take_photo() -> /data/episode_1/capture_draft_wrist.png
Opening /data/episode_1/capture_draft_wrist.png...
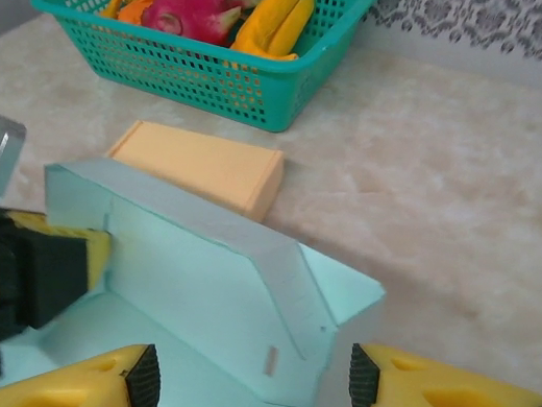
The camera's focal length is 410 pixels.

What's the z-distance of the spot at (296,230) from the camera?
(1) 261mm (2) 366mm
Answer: 2
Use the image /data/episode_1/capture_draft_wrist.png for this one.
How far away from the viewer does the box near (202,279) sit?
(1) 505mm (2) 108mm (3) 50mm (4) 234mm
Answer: 4
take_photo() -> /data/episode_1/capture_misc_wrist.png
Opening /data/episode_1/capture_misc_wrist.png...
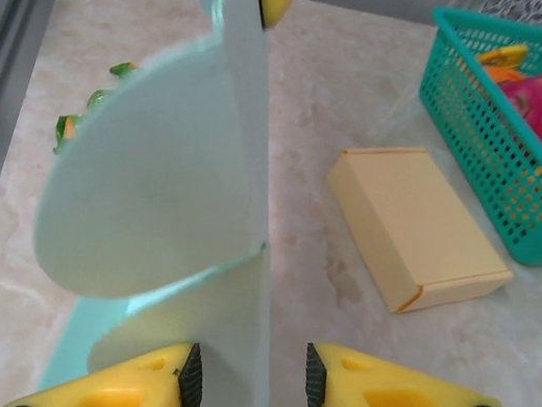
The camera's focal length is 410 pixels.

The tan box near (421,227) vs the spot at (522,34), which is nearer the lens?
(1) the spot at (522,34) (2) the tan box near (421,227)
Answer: 2
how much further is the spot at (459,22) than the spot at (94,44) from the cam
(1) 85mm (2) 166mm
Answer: 1
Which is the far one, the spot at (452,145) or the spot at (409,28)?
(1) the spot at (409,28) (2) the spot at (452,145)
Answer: 1
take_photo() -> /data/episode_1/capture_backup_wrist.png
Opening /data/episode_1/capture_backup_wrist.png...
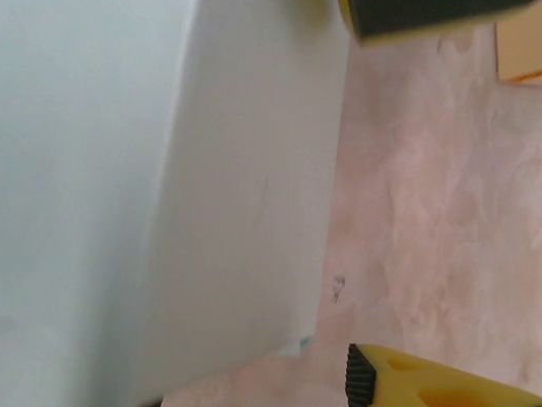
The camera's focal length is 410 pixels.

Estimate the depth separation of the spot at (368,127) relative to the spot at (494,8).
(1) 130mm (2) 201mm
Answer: 1
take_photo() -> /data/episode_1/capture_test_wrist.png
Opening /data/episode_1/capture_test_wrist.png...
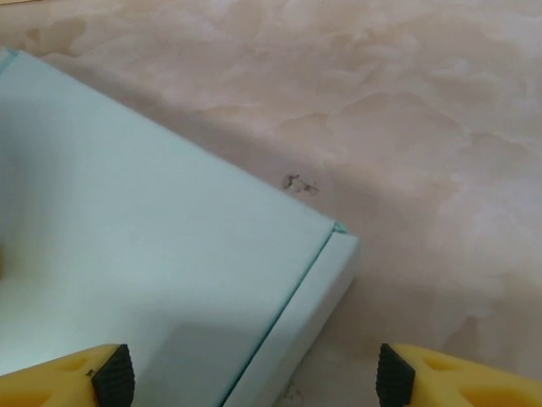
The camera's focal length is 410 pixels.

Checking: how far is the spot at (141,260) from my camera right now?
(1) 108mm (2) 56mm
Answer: 1
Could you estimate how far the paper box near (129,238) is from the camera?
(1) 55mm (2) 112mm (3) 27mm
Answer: 2
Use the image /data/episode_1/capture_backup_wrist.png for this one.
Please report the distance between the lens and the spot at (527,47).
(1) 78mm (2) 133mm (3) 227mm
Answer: 3
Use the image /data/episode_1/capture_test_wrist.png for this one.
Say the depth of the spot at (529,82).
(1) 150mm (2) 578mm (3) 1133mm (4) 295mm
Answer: 1
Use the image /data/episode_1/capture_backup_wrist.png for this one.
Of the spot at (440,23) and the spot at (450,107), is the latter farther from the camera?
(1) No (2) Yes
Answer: 2
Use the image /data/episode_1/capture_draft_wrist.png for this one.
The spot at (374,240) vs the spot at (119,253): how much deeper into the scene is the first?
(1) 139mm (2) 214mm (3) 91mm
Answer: 3
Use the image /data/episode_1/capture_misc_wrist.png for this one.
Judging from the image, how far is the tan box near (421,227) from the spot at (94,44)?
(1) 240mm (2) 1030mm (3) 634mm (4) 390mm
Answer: 4
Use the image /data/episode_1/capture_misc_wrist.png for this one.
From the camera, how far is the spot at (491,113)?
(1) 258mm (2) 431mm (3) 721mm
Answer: 2
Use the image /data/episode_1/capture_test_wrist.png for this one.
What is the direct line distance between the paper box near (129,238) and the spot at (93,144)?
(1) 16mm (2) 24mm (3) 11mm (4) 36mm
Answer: 4
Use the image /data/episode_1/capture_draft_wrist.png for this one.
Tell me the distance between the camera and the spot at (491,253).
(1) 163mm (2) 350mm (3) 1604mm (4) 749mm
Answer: 2
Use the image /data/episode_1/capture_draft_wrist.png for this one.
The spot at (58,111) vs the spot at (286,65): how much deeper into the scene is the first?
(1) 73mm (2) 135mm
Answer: 2
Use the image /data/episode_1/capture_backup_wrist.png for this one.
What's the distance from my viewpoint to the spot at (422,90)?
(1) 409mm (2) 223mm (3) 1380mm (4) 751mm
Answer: 2
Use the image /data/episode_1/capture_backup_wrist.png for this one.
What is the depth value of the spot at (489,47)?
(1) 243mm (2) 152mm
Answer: 1
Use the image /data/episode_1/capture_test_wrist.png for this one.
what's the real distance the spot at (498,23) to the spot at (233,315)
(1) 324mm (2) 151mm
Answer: 2
